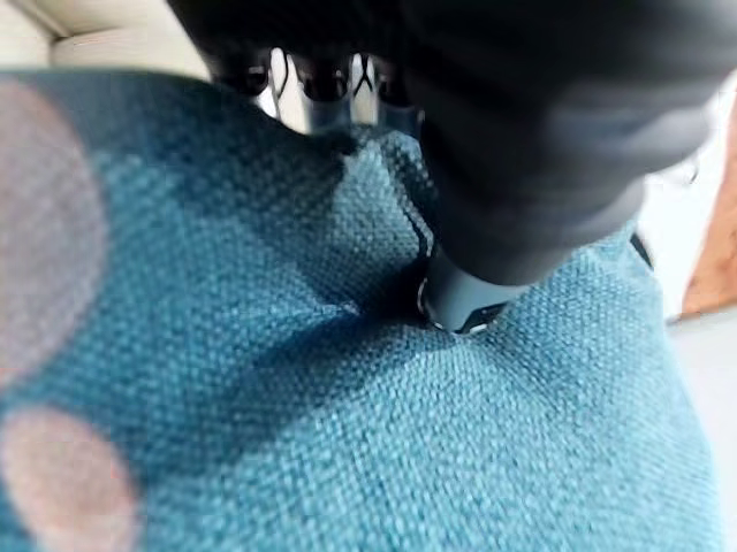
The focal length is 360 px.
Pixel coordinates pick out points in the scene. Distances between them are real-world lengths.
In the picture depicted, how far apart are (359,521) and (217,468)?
29 millimetres

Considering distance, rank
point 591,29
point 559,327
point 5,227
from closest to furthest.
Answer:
point 591,29
point 5,227
point 559,327

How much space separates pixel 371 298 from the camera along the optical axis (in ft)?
0.30

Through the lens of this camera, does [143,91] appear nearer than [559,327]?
Yes

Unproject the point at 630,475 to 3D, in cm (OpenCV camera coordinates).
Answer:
(6.3, 4.4, 8.9)

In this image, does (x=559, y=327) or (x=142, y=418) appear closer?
(x=142, y=418)

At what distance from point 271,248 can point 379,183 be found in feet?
0.11

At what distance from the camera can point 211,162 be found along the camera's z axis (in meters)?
0.08

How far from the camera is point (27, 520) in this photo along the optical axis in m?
0.06

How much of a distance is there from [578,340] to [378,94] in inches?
4.21

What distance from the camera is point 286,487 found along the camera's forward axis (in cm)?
6.9

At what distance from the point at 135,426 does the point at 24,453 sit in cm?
1.7

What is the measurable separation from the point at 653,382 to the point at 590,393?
0.02m

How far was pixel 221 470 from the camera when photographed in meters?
0.07

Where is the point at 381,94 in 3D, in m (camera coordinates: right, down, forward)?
(0.002, -0.073, 0.131)

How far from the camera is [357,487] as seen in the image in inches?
2.84

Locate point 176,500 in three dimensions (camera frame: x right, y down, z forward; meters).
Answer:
(-0.035, 0.036, 0.064)

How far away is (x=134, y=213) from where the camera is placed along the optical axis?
7.1 cm

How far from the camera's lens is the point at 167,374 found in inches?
2.82

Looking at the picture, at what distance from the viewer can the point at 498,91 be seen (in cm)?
4.9

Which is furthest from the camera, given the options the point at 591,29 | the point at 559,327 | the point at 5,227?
the point at 559,327

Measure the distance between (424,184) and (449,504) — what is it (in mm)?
77

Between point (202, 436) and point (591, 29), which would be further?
point (202, 436)
